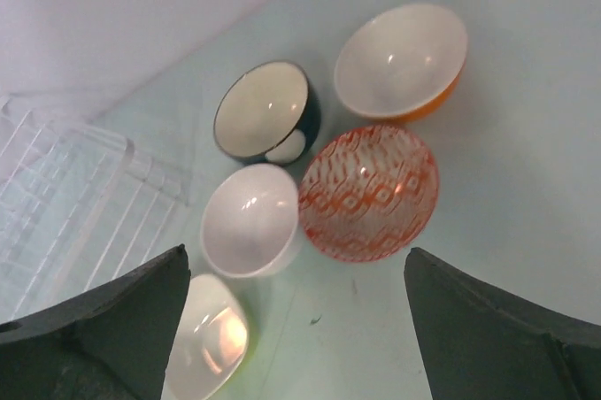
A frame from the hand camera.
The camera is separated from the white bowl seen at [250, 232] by 411 millimeters.
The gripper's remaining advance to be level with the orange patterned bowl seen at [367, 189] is 154 millimeters.
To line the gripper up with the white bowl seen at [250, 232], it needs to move 50 millimeters left.
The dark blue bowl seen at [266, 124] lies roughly 304 millimeters from the fingertips.
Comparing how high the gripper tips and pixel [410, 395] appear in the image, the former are higher.
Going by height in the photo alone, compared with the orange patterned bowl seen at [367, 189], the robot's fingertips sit lower.
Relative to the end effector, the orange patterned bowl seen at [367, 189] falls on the right.
